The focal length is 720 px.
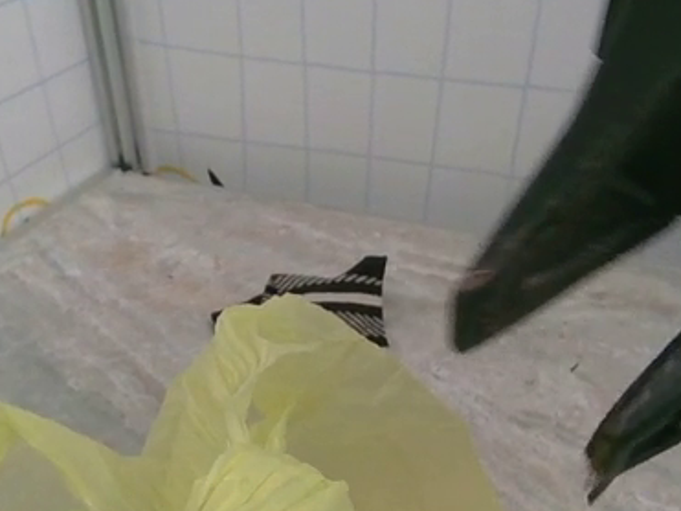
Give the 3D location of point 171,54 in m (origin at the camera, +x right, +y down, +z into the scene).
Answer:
(-0.184, -0.216, 0.796)

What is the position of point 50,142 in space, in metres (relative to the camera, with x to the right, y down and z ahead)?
(-0.308, -0.119, 0.759)

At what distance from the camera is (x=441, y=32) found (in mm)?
686

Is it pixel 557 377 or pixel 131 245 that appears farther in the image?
pixel 131 245

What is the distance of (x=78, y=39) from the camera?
77.6 cm

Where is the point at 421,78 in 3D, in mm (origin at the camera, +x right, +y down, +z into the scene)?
(76, -166, 712)

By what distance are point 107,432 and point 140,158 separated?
0.482 meters

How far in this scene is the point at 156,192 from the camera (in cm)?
75.2

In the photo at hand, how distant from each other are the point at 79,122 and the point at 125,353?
0.376 m

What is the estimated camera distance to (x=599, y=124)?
111mm

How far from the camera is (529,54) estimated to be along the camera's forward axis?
0.668m

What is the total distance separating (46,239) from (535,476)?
0.485 m

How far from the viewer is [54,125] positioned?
762 millimetres

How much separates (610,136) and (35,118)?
0.727 metres

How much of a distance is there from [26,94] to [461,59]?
1.396ft

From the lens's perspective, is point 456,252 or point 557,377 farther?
point 456,252

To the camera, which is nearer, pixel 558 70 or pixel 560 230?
pixel 560 230

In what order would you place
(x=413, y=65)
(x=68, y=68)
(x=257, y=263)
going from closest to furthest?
1. (x=257, y=263)
2. (x=413, y=65)
3. (x=68, y=68)

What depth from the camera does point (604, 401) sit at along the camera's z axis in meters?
0.483

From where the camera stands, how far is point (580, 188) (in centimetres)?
10.8

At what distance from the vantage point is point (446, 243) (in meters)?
0.662

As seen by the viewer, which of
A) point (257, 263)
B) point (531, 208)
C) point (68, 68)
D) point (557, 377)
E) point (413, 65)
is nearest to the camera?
point (531, 208)

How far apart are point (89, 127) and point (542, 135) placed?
1.595ft
